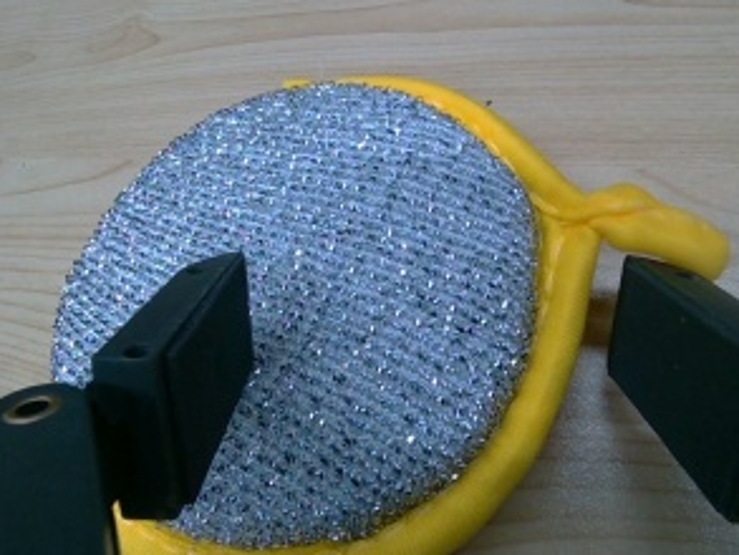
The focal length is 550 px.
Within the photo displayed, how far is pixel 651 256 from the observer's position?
92mm

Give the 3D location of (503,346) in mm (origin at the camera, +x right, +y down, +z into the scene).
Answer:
(24, 12, 96)

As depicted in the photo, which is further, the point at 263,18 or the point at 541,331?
the point at 263,18

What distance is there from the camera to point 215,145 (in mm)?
133

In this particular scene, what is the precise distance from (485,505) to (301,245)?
0.06 m

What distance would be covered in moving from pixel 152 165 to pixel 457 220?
0.08 m

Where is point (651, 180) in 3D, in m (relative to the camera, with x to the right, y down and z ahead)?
(0.067, -0.023, 0.127)

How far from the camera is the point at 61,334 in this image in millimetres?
118

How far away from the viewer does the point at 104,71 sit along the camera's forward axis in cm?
22.0

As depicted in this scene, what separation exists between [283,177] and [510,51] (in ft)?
0.28

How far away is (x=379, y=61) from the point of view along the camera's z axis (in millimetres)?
175

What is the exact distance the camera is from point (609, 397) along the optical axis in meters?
0.11

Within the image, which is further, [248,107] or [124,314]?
[248,107]

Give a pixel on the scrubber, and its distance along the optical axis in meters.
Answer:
(359, 258), 0.108 meters

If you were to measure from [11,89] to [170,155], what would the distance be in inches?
5.90

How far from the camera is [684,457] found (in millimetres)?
74

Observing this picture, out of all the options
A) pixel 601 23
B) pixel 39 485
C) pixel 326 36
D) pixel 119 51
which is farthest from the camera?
pixel 119 51

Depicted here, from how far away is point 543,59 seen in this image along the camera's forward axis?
0.509 ft
